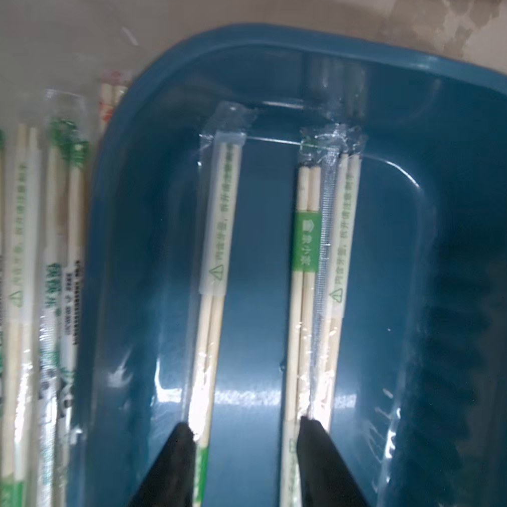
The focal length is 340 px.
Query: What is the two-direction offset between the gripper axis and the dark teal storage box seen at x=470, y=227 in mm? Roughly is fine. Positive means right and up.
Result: [+98, +29]
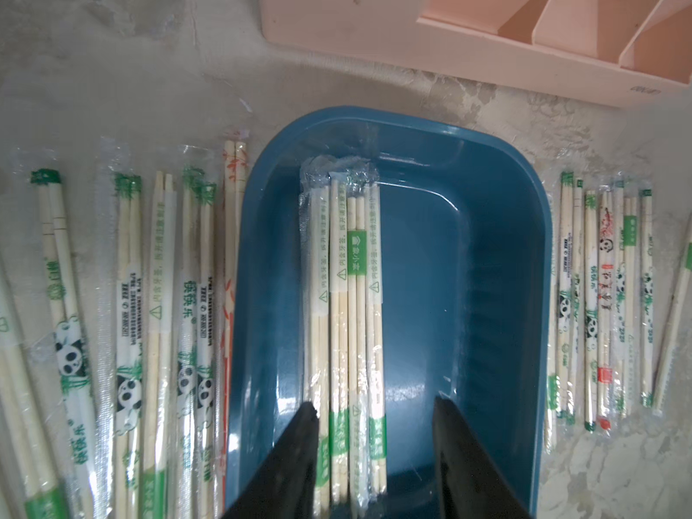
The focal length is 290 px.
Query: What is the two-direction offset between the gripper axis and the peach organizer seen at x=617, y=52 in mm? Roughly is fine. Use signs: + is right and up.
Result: [+165, +113]
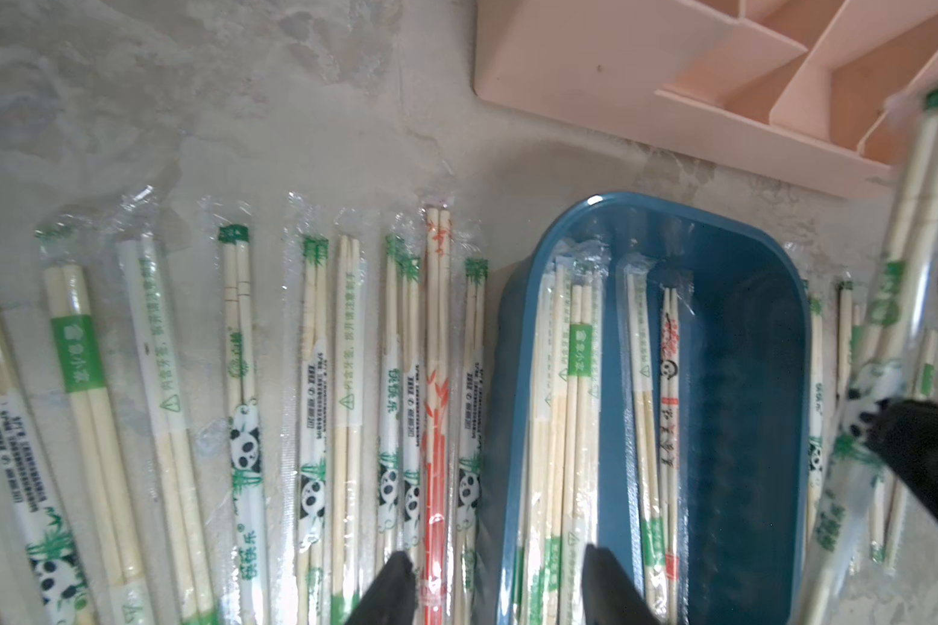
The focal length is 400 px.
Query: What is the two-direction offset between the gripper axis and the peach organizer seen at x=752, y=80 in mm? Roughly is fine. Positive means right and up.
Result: [+139, +109]
